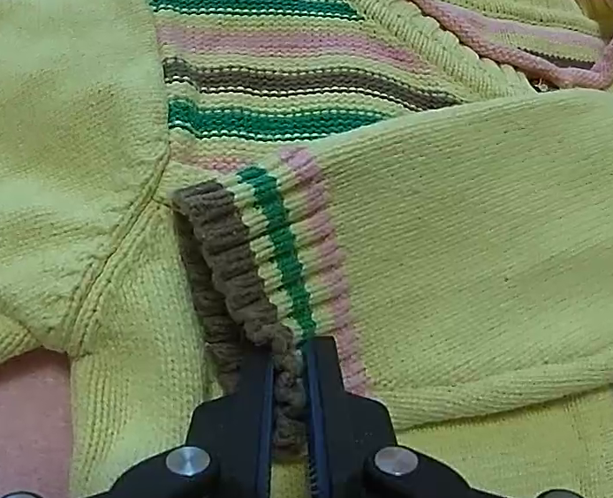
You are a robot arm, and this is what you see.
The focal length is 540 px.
Does pixel (187, 494) or pixel (427, 147) sit farther from the camera? Use a full sentence.
Between pixel (187, 494) and pixel (427, 147), the object deeper in the scene is pixel (427, 147).
Between the yellow knit cardigan near (503, 239) and pixel (244, 471), what's the distance? Use a full sentence.
The yellow knit cardigan near (503, 239) and pixel (244, 471) are 3.7 inches apart.
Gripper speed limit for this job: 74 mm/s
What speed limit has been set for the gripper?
74 mm/s
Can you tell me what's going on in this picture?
A black two-fingered gripper is at the striped cuff of a pale yellow knitted garment, which has green, pink and brown stripes.
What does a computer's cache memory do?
It keeps frequently used data close at hand so the processor can get to it faster.
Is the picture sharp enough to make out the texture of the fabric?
Yes, the texture is visible, though the image is slightly soft.
distance camera the yellow knit cardigan near (503, 239)
Use a full sentence.
The range from the camera to the yellow knit cardigan near (503, 239) is 5.5 inches.
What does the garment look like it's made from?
Knitted yarn
Of the two, pixel (372, 207) and pixel (244, 471), which one is farther back? Use a full sentence.
In terms of distance to the camera, between pixel (372, 207) and pixel (244, 471) the larger belongs to pixel (372, 207).
